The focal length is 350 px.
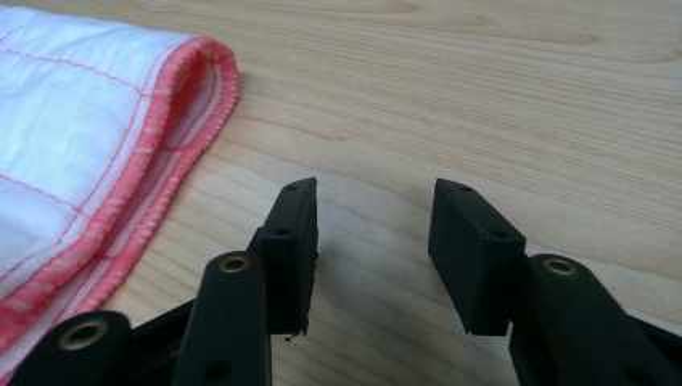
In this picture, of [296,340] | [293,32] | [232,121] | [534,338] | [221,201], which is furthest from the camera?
[293,32]

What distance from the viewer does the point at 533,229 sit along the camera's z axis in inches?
4.43

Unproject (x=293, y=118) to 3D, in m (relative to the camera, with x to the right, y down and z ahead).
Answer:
(-0.019, -0.031, 0.145)

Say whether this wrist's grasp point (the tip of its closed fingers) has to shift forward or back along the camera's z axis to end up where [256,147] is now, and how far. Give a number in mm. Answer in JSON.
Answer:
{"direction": "forward", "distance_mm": 26}

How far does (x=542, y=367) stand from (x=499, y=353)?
0.124 feet

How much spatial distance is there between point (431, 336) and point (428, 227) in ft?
0.112

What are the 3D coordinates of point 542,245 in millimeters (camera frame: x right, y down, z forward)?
(64, 17, 110)

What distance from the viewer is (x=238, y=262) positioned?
0.070 metres

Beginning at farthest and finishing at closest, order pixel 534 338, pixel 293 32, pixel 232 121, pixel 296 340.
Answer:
pixel 293 32, pixel 232 121, pixel 296 340, pixel 534 338

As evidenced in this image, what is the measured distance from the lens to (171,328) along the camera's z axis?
0.064 meters

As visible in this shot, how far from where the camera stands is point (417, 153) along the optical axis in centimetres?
13.1

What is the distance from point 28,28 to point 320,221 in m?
0.149

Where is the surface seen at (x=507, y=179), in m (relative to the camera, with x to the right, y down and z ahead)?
(0.059, -0.005, 0.123)

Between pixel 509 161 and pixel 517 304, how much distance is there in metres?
0.072

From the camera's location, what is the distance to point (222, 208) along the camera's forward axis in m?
0.124

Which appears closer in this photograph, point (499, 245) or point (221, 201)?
point (499, 245)

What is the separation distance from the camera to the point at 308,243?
8.1 centimetres

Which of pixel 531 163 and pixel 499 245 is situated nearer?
pixel 499 245

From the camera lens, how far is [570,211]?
115 mm

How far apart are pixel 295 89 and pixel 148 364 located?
121mm

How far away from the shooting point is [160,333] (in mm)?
63

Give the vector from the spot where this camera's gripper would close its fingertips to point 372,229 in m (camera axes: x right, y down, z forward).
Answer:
(0.002, 0.006, 0.004)

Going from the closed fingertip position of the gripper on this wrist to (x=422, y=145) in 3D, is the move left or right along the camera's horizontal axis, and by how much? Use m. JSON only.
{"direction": "right", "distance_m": 0.022}

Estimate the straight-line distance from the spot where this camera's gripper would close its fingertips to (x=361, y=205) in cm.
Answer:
0.9

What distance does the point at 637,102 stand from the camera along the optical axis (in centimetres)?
13.8

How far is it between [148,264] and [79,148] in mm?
46
